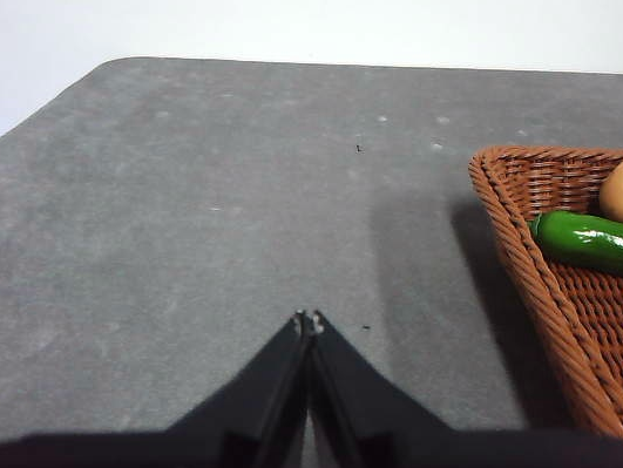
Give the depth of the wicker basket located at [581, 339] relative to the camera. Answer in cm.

The depth is 22.0 centimeters.

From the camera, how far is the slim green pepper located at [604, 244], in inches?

Around 12.9 inches.

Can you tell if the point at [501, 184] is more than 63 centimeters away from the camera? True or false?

false

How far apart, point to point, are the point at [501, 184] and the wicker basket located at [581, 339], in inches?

Straight line: 5.1 inches.

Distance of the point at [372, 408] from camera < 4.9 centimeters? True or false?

false

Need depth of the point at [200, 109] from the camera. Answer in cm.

59.6 centimeters or so.

